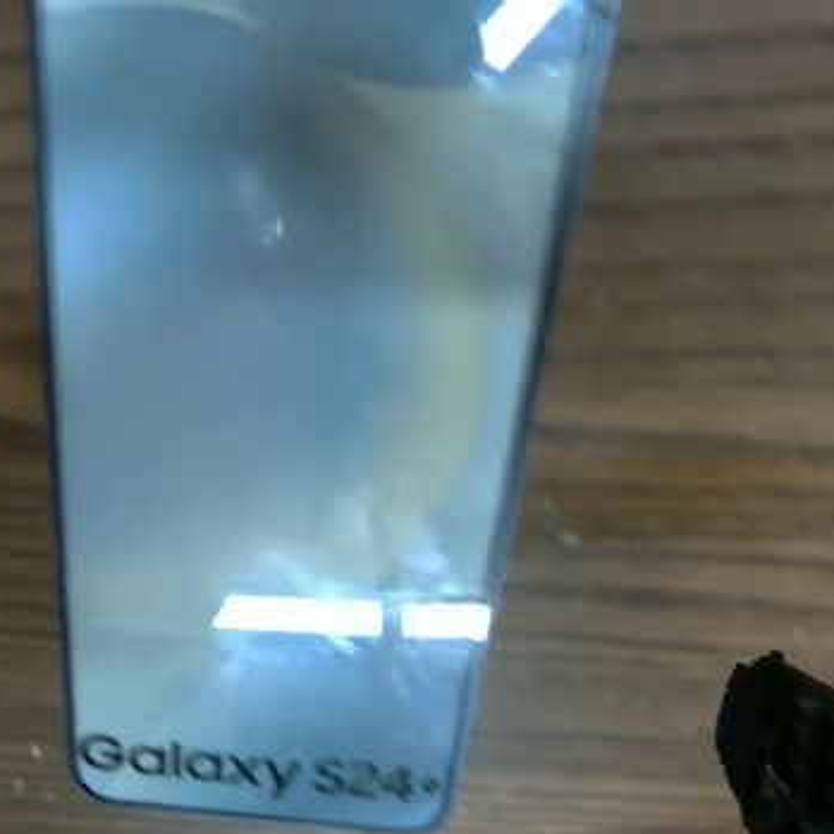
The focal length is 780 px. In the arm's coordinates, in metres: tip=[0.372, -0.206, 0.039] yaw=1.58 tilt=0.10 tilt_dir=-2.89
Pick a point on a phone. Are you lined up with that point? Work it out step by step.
Phone: at (295, 409)
Going straight down, the gripper lands at: (317, 560)
Offset right in the image ≈ -0.004 m
Offset up in the image ≈ 0.026 m
Image right, in the arm's axes = (cos(yaw), sin(yaw)) = (cos(1.58), sin(1.58)) = (-0.009, 1.000)
Image up, in the arm's axes = (-sin(yaw), cos(yaw)) = (-1.000, -0.009)
Move = offset right · image right + offset up · image up = -0.004 · (-0.009, 1.000) + 0.026 · (-1.000, -0.009) = (-0.026, -0.004) m
Goal = tip + move = (0.372, -0.206) + (-0.026, -0.004) = (0.346, -0.210) m
Length of the move = √((-0.026)² + (-0.004)²) = 0.026 m
Lined up (within 0.02 m)? 0.026 ≥ 0.02, so no
